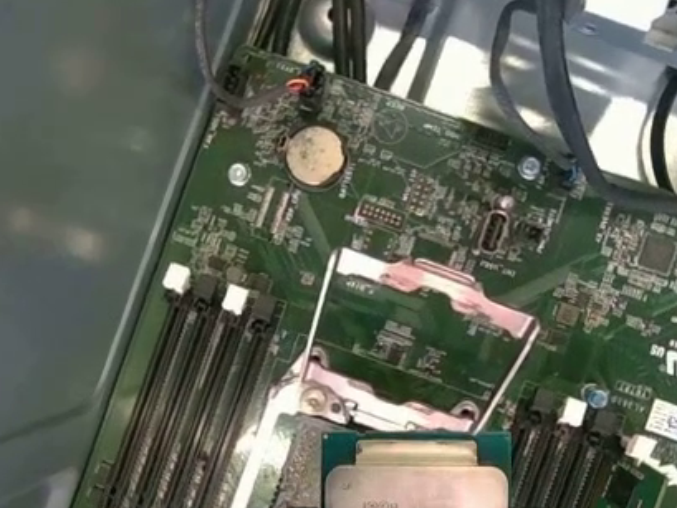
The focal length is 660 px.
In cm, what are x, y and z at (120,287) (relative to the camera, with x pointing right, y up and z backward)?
(-7.0, -1.1, -21.6)

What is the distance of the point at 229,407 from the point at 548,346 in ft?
0.37

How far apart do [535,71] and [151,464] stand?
0.20 metres

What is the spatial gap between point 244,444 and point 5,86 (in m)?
0.14

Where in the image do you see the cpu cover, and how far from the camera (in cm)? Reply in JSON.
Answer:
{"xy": [434, 283], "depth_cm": 22.3}

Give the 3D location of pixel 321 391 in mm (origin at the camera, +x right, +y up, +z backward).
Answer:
(-5, -46, -221)

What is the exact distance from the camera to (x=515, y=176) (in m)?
0.23

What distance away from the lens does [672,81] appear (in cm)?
22.6

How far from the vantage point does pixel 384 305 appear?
22.6 cm

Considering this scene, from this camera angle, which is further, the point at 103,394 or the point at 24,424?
the point at 103,394

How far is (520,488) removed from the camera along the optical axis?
21.7 cm

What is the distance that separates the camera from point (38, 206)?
0.15 m

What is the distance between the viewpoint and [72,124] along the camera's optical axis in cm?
15.6

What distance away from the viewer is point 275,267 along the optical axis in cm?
23.0

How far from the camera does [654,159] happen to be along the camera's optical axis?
22.5cm

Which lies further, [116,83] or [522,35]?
[522,35]

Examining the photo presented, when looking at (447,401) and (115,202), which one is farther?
(447,401)

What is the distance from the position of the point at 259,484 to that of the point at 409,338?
72mm
